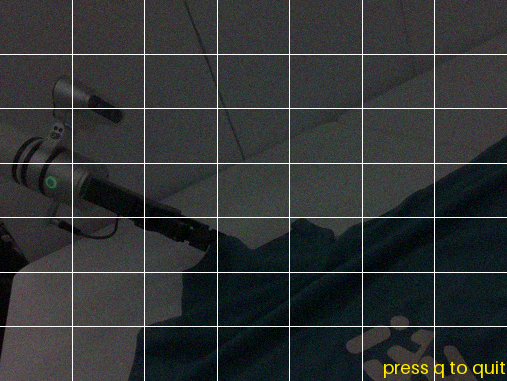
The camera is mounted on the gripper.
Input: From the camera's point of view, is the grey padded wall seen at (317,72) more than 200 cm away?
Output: no
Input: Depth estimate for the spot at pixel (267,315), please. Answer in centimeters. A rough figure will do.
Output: It's about 41 cm away.
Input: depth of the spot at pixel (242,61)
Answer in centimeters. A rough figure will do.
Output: I'd say 81 cm.
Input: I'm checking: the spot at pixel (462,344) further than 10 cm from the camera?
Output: yes
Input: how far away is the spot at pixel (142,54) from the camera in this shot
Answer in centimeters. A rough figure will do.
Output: It's about 75 cm away.
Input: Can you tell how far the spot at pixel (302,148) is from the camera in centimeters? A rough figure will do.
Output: It's 81 cm away.
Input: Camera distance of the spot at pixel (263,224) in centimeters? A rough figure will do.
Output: I'd say 61 cm.
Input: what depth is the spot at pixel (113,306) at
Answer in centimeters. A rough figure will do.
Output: That's 55 cm.
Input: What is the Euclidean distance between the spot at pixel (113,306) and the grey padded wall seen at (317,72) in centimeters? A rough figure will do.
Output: Straight line: 54 cm.
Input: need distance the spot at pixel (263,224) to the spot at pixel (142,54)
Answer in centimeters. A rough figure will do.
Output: I get 35 cm.
